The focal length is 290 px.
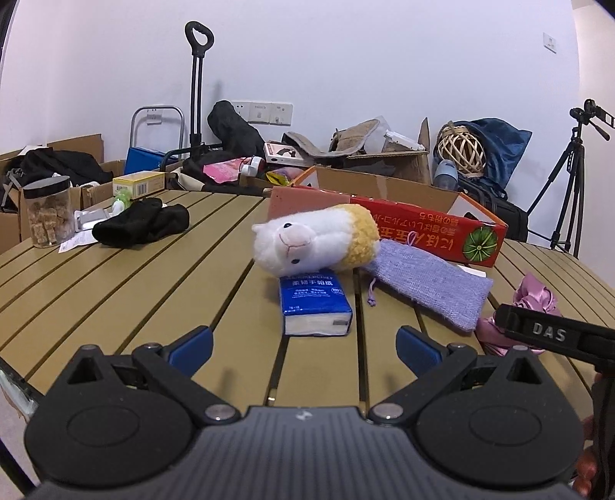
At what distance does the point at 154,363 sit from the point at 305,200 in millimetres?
301

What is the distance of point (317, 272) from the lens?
26.3cm

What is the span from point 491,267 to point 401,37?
1015mm

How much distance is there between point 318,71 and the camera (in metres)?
0.956

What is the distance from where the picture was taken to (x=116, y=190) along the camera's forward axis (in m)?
0.518

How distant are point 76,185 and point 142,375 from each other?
3.673 feet

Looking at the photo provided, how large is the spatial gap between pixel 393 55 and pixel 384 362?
3.778 feet

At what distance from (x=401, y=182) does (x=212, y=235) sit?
404 millimetres

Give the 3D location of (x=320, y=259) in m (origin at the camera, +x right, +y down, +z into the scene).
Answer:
(0.012, 0.002, 0.229)

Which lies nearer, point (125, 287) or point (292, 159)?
point (125, 287)

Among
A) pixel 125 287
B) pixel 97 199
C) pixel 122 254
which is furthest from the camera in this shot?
pixel 97 199

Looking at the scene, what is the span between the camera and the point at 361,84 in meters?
0.960

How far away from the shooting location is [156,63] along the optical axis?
0.960m

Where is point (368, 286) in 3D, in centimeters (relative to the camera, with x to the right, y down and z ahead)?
(6.7, 3.1, 29.8)

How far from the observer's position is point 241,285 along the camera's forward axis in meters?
0.280

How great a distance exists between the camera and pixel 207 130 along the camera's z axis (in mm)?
1057

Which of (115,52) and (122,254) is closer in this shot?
(122,254)

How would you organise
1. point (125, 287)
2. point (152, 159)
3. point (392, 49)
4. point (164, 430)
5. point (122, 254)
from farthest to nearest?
point (152, 159) > point (392, 49) > point (122, 254) > point (125, 287) > point (164, 430)

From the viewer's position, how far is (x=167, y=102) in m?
1.040

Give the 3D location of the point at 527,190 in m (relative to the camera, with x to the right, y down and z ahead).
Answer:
(1.046, -0.316, 1.024)

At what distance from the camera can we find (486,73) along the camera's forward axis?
2.779 feet

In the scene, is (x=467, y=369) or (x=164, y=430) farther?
(x=467, y=369)

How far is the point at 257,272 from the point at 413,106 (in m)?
1.023
